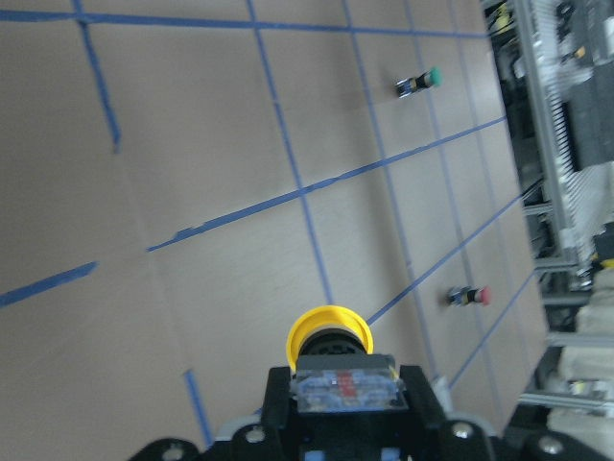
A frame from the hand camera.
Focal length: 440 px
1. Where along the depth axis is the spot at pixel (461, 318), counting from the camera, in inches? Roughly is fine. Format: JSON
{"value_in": 39}
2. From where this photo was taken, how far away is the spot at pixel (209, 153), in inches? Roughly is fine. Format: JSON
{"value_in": 22}
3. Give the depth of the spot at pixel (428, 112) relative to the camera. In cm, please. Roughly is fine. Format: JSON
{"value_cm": 99}
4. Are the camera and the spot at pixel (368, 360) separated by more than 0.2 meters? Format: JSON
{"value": false}
